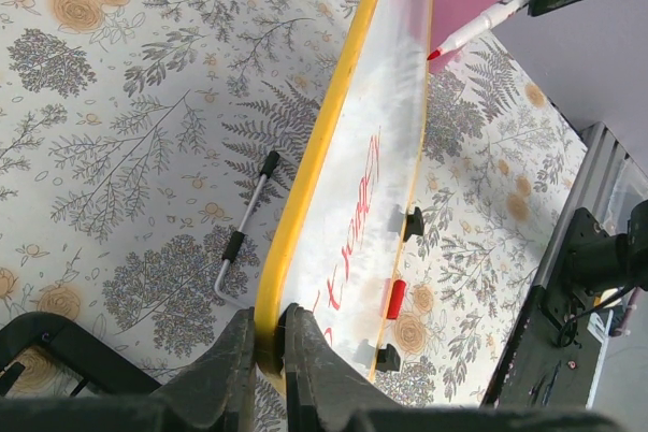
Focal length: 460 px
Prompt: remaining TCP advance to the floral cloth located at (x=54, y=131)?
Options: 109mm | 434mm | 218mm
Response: 218mm

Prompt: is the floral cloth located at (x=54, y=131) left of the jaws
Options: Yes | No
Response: Yes

